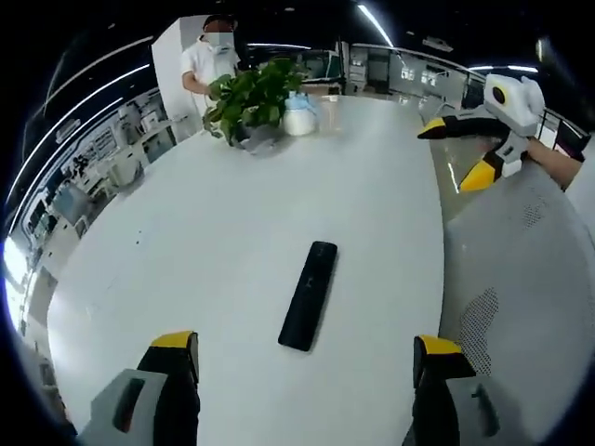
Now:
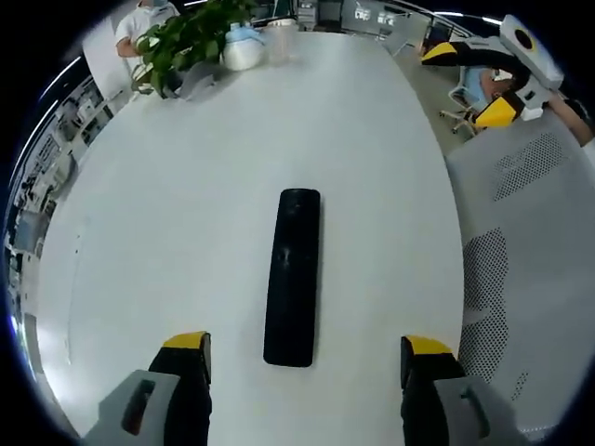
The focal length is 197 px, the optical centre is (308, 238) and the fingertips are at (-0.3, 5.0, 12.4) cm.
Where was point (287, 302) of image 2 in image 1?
[303, 308]
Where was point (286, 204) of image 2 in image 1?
[315, 250]
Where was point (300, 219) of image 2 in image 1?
[322, 260]
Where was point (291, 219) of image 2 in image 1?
[317, 259]
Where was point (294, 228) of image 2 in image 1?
[317, 265]
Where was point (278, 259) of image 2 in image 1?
[302, 283]
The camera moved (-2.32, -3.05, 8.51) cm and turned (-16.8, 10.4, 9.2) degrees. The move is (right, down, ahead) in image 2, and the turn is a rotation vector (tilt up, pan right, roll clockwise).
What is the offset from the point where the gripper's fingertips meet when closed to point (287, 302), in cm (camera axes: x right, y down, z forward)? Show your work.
In image 1: (303, 308)
Lens distortion: small
With the camera's turn undone = (303, 308) rotated by (16.8, -10.4, -9.2) degrees = (274, 251)
Shift in y = 251 - 302 = -51 px
Pixels from centre = 251 - 238 = 13 px
Depth = (focal length * move down - pixels from centre * move ahead) / shift = (197 * (-3.05) - 13 * 8.51) / (-51) = (-600.85 - 110.63) / (-51) = -711.48 / (-51) = 14.0 cm
Right of the camera ≈ -1.5 cm
Down from the camera ≈ 4.7 cm
Offset = (right, down, depth) - fingertips = (-1.5, 4.7, 14.0) - (-0.3, 5.0, 12.4) = (-1.2, -0.3, 1.6) cm
Between the fingers? no
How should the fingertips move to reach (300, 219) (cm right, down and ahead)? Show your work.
In image 1: (322, 260)
Lens distortion: small
With the camera's turn undone = (322, 260) rotated by (16.8, -10.4, -9.2) degrees = (285, 202)
Shift in y = 202 - 219 = -17 px
Pixels from centre = 202 - 238 = -36 px
Depth = (focal length * move down - pixels from centre * move ahead) / shift = (197 * (-3.05) - (-36) * 8.51) / (-17) = (-600.85 - (-306.36)) / (-17) = -294.49 / (-17) = 17.3 cm
Right of the camera = (x - centre x) * depth / focal length = (300 - 308) * 17.3 / 197 = -0.7 cm
Down from the camera = (y - centre y) * depth / focal length = (219 - 238) * 17.3 / 197 = -1.7 cm
Offset = (right, down, depth) - fingertips = (-0.7, -1.7, 17.3) - (-0.3, 5.0, 12.4) = (-0.4, -6.7, 4.9) cm
Between the fingers? no
